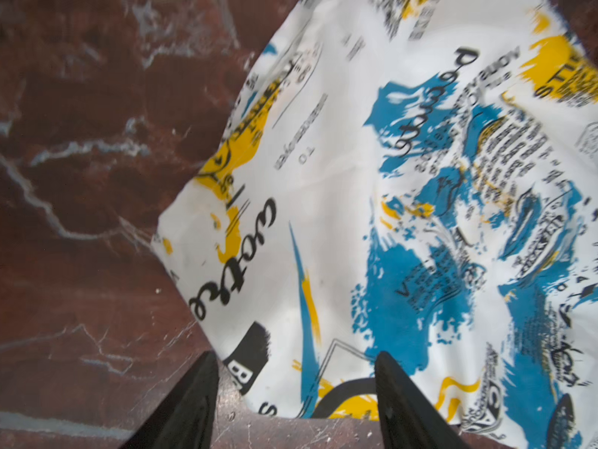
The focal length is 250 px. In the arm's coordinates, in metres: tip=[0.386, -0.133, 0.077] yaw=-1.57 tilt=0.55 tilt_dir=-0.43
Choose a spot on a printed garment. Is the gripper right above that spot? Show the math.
Printed garment: at (419, 209)
Going straight down, the gripper lands at: (280, 334)
Gap right in the picture: about 0.088 m
Gap up in the picture: about 0.061 m
Picture right, in the arm's axes = (cos(yaw), sin(yaw)) = (cos(-1.57), sin(-1.57)) = (0.001, -1.000)
Picture up, in the arm's axes = (-sin(yaw), cos(yaw)) = (1.000, 0.001)
Move = gap right * picture right + gap up * picture up = 0.088 * (0.001, -1.000) + 0.061 * (1.000, 0.001) = (0.061, -0.088) m
New position = tip + move = (0.386, -0.133) + (0.061, -0.088) = (0.447, -0.221) m
Distance to move = sqrt(0.061^2 + (-0.088)^2) = 0.107 m
Lined up (within 0.02 m)? 0.107 >= 0.02, so no
